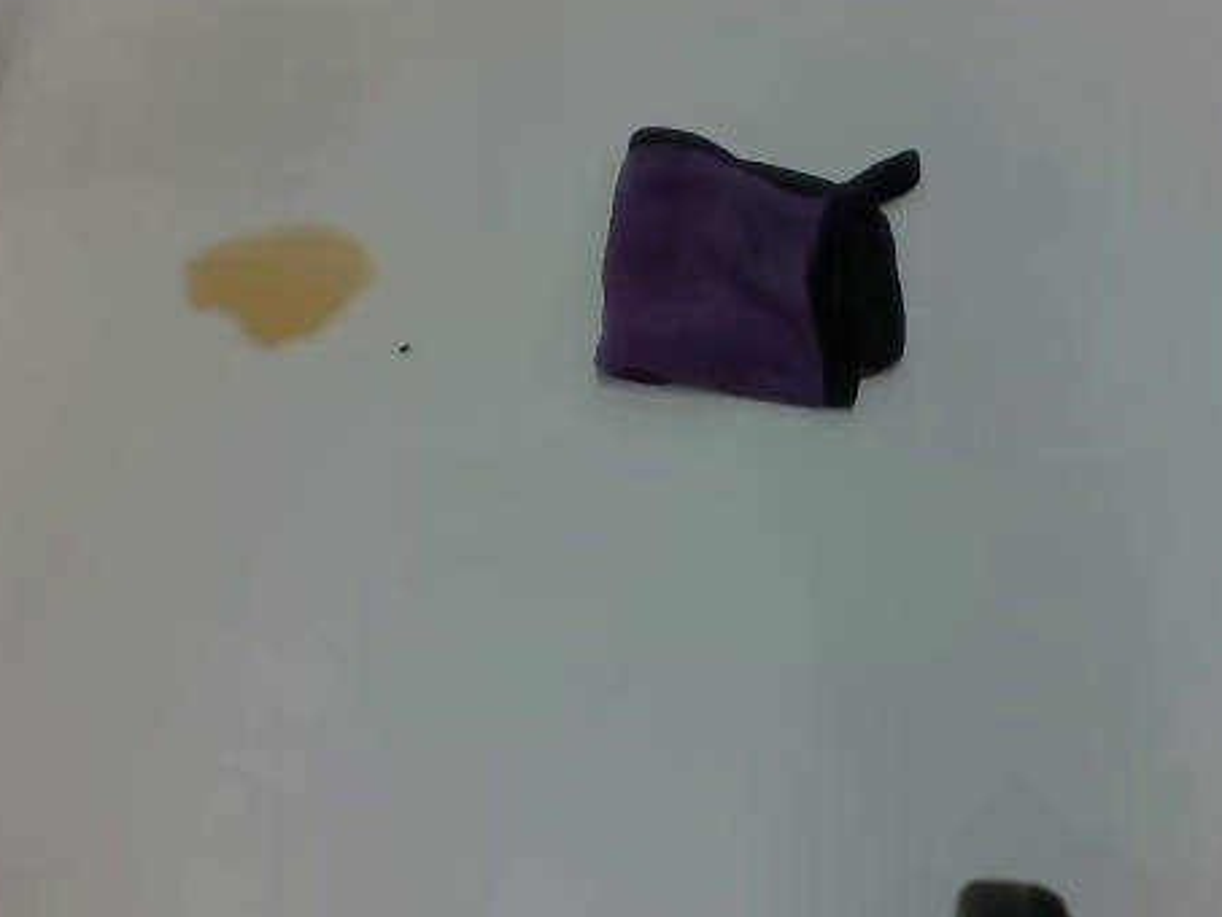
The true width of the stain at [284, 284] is 6.5 centimeters.
